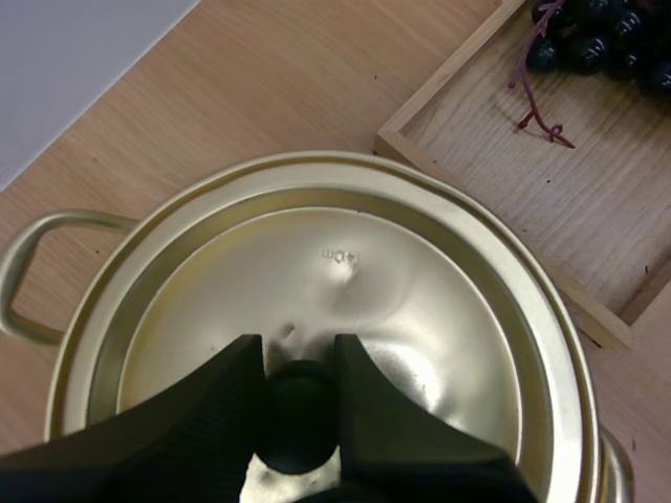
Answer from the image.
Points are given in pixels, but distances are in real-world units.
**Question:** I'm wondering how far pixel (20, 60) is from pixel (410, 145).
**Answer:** 0.246 m

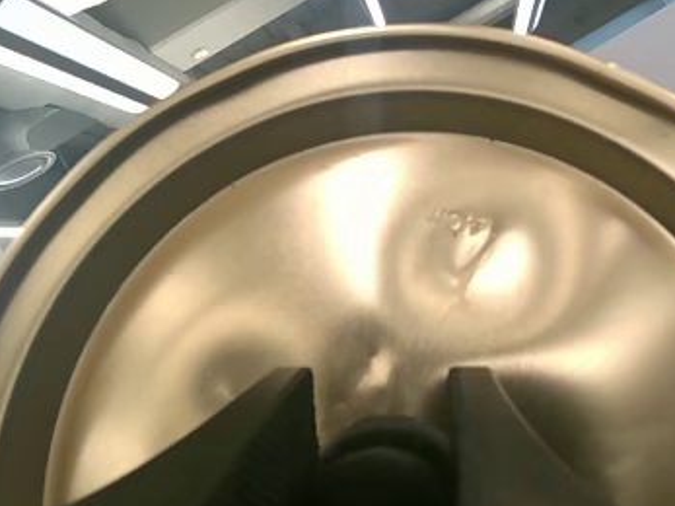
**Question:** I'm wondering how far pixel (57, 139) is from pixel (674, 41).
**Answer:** 3.554 m

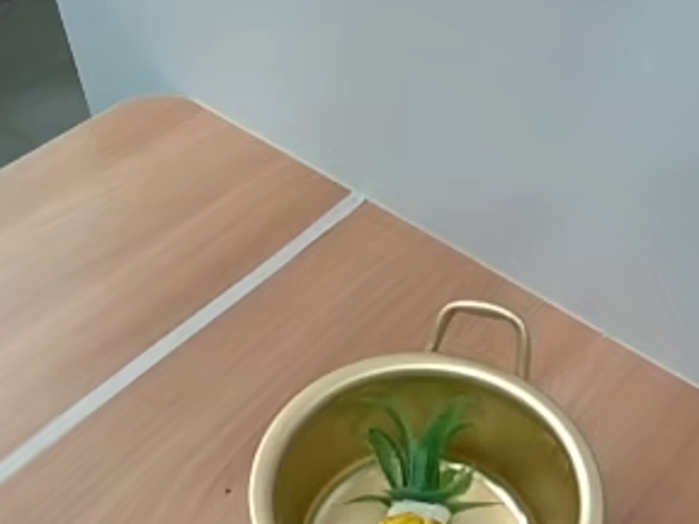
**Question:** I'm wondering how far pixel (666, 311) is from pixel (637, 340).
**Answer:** 0.037 m

